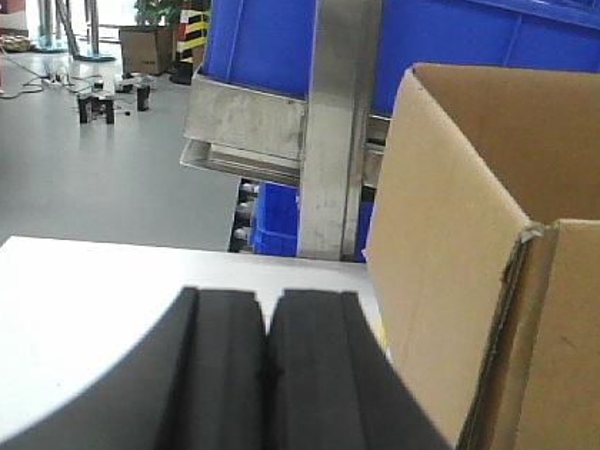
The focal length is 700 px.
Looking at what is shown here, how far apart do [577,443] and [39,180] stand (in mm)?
2759

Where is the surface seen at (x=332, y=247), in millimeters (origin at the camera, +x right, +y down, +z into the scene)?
(34, 24, 750)

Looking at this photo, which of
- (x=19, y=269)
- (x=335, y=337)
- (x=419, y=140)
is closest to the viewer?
(x=335, y=337)

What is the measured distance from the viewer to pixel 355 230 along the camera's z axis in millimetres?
744

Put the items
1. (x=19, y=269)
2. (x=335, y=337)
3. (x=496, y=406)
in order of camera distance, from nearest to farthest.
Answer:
(x=335, y=337) < (x=496, y=406) < (x=19, y=269)

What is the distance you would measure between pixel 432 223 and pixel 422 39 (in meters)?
0.424

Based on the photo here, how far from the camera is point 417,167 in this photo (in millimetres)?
385

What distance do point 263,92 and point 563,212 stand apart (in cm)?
34.1

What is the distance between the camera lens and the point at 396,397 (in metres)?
0.087

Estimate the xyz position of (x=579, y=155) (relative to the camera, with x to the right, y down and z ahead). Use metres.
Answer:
(0.188, -0.048, 0.486)

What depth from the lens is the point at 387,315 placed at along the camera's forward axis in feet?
1.359

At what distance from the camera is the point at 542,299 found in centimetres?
23.1

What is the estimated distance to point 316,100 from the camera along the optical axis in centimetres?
69.9

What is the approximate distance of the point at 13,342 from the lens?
0.555 metres

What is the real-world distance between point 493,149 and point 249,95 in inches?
12.37

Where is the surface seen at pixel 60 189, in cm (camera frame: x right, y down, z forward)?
(-93.6, -14.0, 268.8)

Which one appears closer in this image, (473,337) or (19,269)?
(473,337)

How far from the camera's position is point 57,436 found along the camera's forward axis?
70mm

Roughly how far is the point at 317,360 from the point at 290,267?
2.068ft

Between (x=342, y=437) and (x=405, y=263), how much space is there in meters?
0.314

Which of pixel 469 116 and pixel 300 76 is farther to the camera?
pixel 300 76

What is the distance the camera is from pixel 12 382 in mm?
510

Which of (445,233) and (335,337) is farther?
(445,233)
